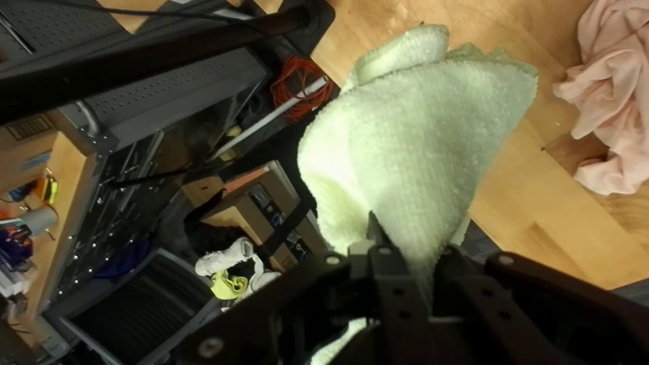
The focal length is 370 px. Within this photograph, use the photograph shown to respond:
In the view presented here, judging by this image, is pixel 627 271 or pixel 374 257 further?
pixel 627 271

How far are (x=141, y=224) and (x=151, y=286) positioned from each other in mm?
473

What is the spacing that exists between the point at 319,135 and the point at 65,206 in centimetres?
120.9

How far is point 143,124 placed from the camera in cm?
103.6

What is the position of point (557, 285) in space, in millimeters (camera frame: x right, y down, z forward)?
(67, 29, 107)

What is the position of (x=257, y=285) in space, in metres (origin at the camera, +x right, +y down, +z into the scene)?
(-0.209, 0.311, 1.144)

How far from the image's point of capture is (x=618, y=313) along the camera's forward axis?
95 mm

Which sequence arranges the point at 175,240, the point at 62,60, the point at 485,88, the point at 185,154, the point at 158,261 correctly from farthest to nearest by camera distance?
the point at 175,240, the point at 158,261, the point at 185,154, the point at 62,60, the point at 485,88

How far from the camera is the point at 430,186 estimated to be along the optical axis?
13.9 centimetres

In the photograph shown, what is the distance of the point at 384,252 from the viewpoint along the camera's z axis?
126mm

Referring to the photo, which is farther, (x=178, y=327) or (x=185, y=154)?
(x=178, y=327)

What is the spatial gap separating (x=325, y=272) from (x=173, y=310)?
78.42 inches

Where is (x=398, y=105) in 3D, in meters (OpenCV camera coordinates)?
(0.030, -0.032, 0.152)

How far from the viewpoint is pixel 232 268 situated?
45.50 inches

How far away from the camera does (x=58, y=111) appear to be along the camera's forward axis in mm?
890

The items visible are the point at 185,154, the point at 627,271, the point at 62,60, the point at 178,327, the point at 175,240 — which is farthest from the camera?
the point at 175,240

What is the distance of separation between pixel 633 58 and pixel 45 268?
1.867 meters

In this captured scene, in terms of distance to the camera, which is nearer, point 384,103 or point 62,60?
point 384,103

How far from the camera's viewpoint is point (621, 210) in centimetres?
47.9

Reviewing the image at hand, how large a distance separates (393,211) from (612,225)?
0.503 meters

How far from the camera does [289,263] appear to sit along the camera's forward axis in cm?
116.5

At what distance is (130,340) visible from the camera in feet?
5.337

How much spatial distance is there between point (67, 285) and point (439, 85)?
235.3cm
